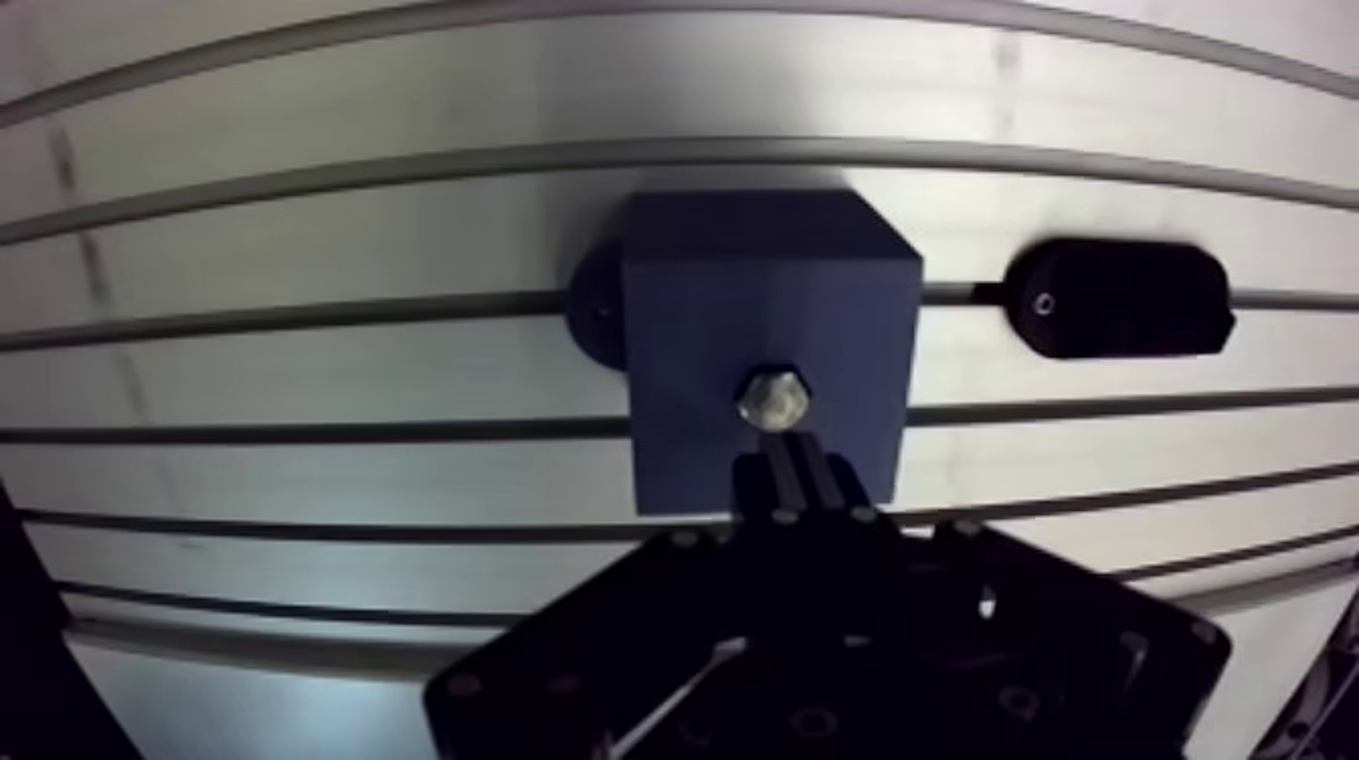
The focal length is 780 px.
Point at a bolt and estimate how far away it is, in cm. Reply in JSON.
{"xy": [773, 399], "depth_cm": 19.2}
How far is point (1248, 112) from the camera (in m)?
0.220
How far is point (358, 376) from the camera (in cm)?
27.5
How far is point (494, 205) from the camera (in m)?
0.245
